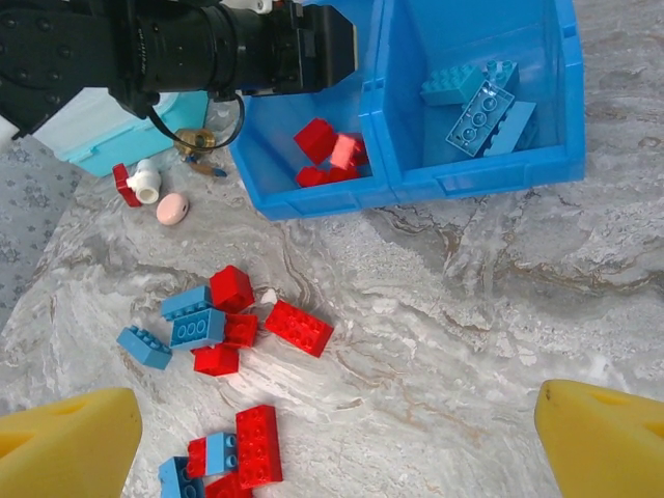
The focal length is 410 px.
**Question:** From the camera's viewpoint, should the blue brick @ column 141, row 344 be moved left or right to close the sideways gap to the red lego @ column 259, row 457?
**Answer:** right

**Question:** Which way does the blue brick @ column 141, row 344 slide in the picture if it's pulled toward the red lego @ column 259, row 457, right or left?
**Answer:** right

**Question:** If you read the image row by row starting at the bottom edge, which of the red lego @ column 259, row 457 or the blue brick @ column 141, row 344 comes up first?
**Answer:** the red lego

